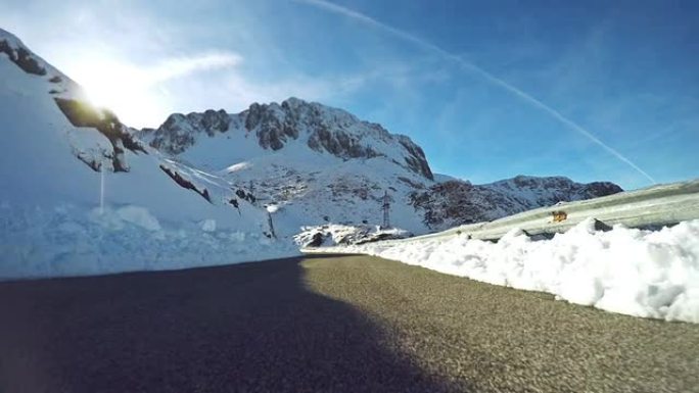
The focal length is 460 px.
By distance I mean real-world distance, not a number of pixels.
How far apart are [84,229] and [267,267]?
5033 millimetres

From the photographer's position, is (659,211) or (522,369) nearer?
(522,369)

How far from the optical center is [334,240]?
64.2m

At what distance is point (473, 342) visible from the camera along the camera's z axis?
11.3 feet

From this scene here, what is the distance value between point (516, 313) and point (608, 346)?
134 centimetres

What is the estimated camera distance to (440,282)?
7727 millimetres

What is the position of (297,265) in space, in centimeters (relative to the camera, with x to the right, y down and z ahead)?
(-171, 231, 1513)

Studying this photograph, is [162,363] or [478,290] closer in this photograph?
[162,363]

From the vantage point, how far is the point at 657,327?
144 inches

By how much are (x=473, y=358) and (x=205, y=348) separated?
193 centimetres

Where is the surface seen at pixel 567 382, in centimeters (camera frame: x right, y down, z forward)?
(120, 103, 251)

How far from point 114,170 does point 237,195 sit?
1676 cm

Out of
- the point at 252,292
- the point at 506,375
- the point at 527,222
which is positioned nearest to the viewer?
the point at 506,375

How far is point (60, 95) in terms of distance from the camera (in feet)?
68.8

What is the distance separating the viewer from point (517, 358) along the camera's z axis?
2980 mm

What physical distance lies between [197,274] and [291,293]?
5.20 meters

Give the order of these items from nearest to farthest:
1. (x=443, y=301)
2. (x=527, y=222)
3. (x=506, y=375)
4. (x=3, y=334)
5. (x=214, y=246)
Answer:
(x=506, y=375) < (x=3, y=334) < (x=443, y=301) < (x=527, y=222) < (x=214, y=246)

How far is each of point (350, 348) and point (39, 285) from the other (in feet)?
22.1

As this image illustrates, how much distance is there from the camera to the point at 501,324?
13.5 ft

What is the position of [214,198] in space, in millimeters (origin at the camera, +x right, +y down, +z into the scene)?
(-8336, 126, 28062)

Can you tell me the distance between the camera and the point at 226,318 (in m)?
4.68

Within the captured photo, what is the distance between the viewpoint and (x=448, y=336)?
3.69m

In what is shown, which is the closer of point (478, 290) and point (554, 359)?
point (554, 359)
